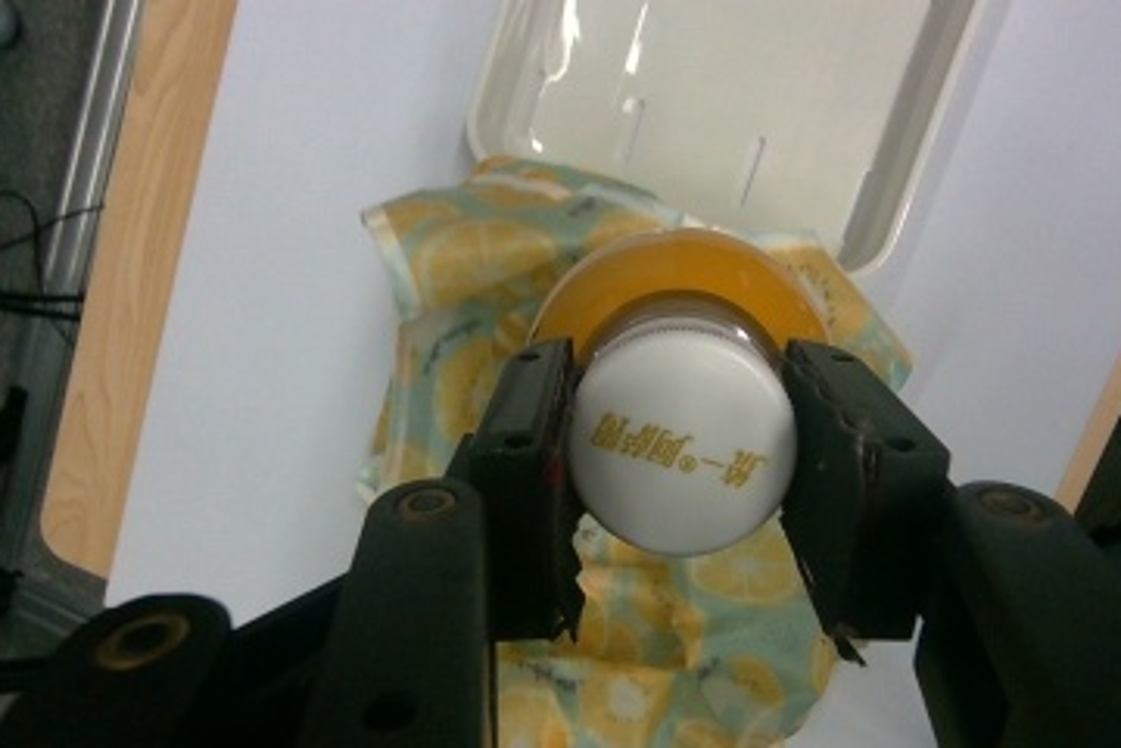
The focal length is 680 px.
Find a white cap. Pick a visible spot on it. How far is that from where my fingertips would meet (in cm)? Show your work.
Where the fingertips would meet: pixel (673, 419), depth ≈ 11.4 cm
White cap: pixel (683, 428), depth ≈ 9.1 cm
Ahead = object depth − fingertip depth = 9.1 − 11.4 = -2.3 cm
Right of the fingertips ≈ -0.1 cm
Down from the fingertips ≈ 0.0 cm
Straight-line distance = √(ahead² + right² + down²) = √((-2.3)² + (-0.1)² + 0.0²) = 2.3 cm
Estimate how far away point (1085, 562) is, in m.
0.06
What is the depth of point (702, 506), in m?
0.09
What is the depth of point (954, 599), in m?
0.07
